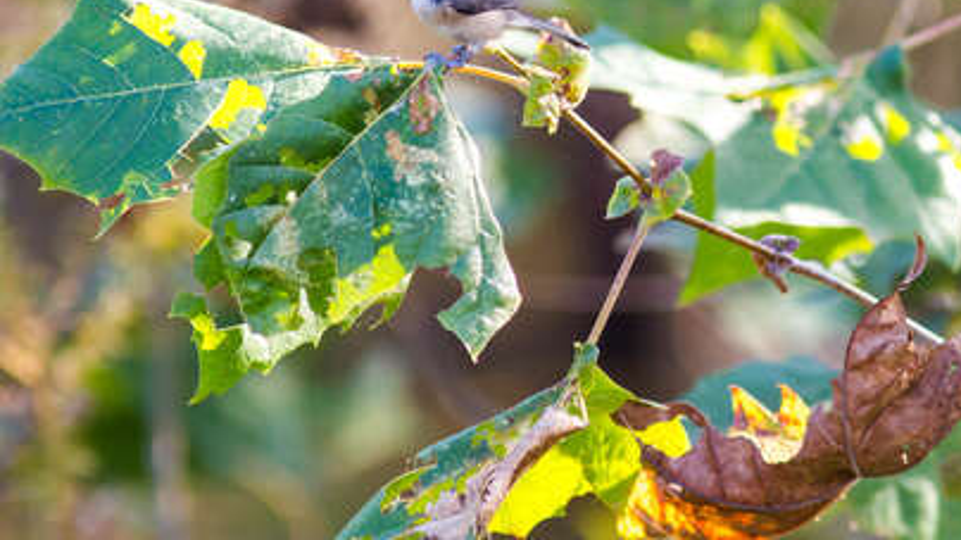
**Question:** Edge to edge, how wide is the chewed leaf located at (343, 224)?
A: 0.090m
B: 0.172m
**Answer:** B

